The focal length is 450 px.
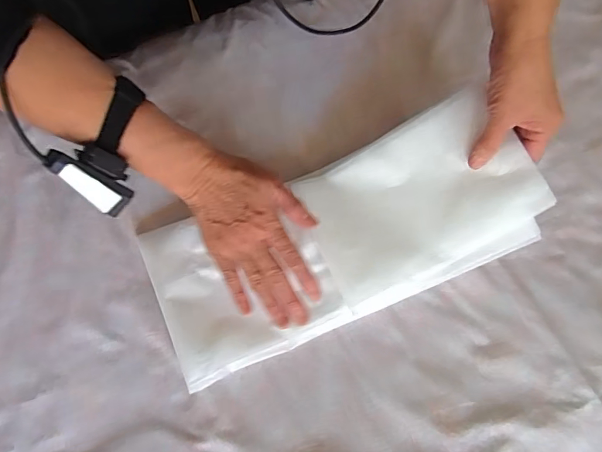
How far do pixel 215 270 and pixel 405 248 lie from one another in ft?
0.64

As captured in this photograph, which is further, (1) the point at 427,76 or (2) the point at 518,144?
(1) the point at 427,76

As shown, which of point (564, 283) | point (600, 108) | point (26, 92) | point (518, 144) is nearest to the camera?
point (26, 92)

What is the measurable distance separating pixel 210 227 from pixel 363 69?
0.27 m

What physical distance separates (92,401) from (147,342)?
0.243 ft

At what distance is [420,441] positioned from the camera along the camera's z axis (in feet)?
1.39

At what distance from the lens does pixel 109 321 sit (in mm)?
451

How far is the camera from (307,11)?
562 mm

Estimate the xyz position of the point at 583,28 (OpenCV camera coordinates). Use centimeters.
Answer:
(33.7, -23.6, 53.4)

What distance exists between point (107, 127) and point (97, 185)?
4.9 cm

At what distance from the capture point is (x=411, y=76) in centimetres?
53.1

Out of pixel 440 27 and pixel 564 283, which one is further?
pixel 440 27

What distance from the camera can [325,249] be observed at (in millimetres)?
456

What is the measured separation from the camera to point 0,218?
47.5cm

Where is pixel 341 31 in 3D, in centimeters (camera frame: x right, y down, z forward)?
(4.7, -22.7, 52.1)

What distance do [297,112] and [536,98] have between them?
0.25 metres

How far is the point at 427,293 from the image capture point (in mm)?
470

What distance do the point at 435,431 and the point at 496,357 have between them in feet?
0.31

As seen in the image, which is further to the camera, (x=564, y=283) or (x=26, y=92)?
(x=564, y=283)

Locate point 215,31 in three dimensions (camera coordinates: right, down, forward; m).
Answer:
(-0.104, -0.237, 0.547)

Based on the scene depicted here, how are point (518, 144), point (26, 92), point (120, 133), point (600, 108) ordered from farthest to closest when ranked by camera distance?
point (600, 108), point (518, 144), point (120, 133), point (26, 92)

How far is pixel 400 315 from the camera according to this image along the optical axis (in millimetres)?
463

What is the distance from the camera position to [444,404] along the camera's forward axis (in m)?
0.43
